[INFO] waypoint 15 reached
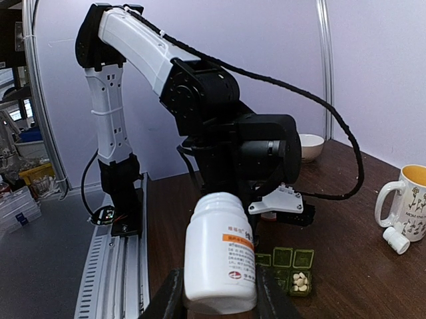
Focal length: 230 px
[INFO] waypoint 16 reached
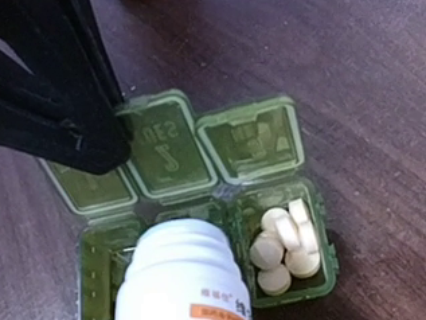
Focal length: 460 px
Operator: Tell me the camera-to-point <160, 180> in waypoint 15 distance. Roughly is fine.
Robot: Roughly 26 in.
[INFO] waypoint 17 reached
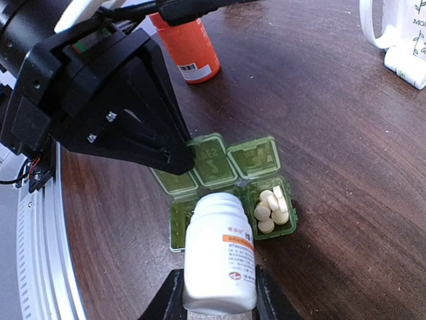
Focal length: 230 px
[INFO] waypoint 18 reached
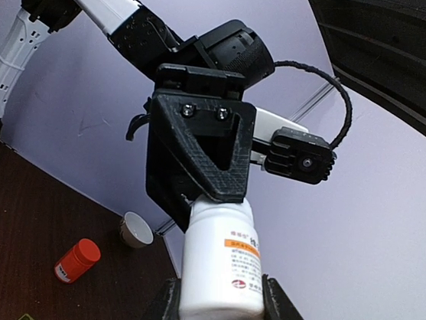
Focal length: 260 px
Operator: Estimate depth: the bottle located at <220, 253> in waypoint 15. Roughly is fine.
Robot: The bottle located at <220, 253> in waypoint 15 sits about 3 in away.
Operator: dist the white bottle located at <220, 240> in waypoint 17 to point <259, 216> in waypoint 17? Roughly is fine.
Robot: About 2 in apart.
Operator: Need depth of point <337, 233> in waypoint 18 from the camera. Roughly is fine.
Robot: It's about 26 in away.
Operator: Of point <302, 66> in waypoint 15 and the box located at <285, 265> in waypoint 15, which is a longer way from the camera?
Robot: Point <302, 66> in waypoint 15 is further away.
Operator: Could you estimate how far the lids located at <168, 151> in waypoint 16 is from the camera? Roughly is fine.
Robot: 6 in from the camera.
